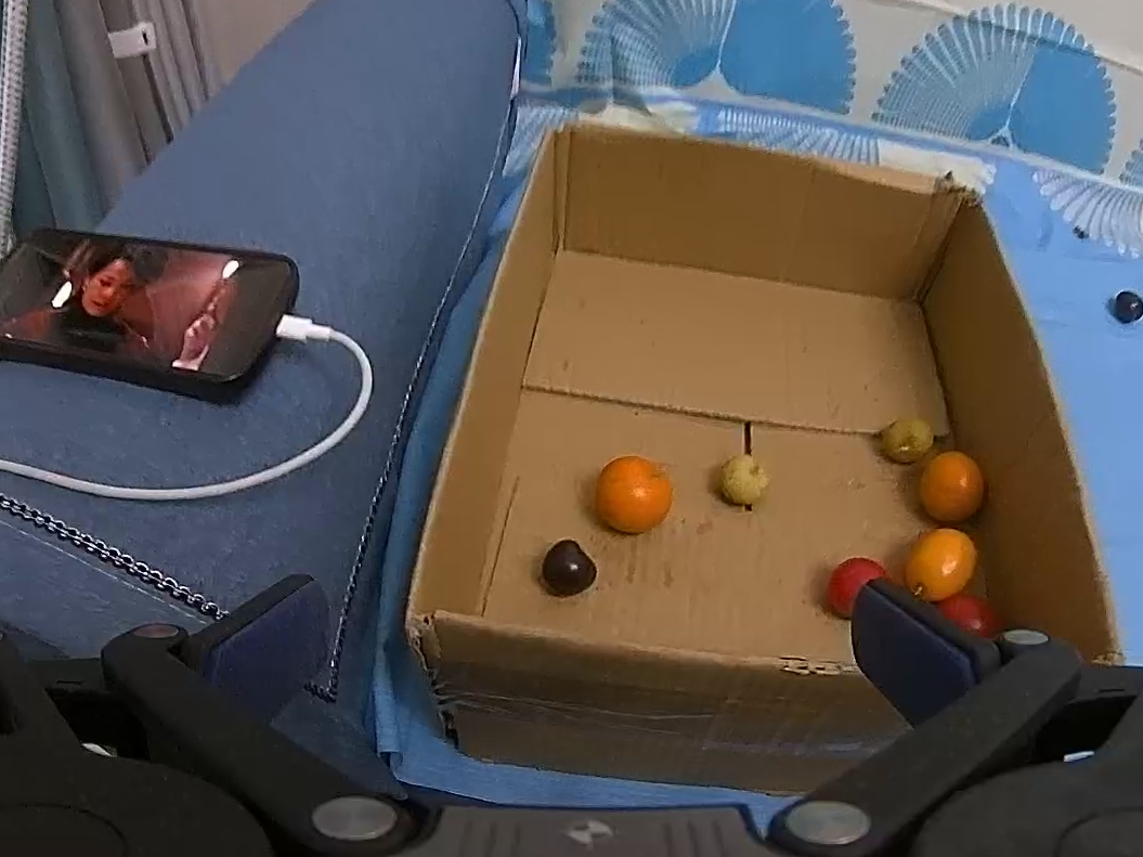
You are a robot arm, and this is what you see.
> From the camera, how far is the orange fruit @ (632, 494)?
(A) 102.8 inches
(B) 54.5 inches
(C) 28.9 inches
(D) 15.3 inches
(D) 15.3 inches
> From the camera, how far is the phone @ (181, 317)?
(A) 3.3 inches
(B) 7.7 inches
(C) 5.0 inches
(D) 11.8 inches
(D) 11.8 inches
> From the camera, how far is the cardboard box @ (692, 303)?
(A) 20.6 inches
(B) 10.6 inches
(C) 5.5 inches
(A) 20.6 inches
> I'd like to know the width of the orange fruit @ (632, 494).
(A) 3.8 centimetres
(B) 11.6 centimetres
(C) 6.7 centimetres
(A) 3.8 centimetres
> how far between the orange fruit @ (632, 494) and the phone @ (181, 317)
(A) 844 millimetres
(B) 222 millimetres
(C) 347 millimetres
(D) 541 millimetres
(B) 222 millimetres
